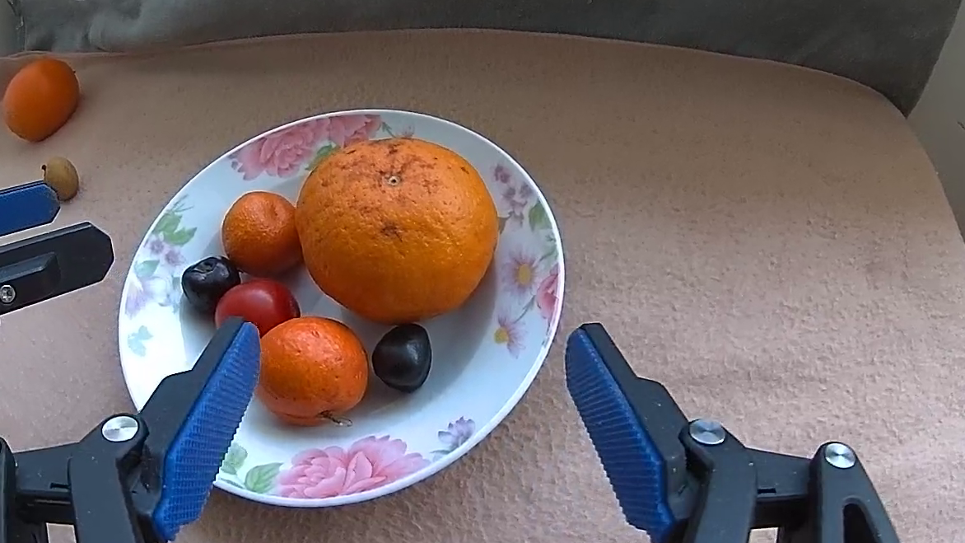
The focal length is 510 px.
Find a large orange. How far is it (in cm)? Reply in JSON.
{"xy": [393, 220], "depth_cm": 16.0}
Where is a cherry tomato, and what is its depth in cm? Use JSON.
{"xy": [261, 301], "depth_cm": 18.1}
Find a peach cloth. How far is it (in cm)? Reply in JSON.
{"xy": [759, 231], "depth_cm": 19.4}
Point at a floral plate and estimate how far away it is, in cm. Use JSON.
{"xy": [489, 346], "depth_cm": 16.7}
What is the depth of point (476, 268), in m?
0.17
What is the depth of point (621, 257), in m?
0.20
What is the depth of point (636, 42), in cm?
28.2
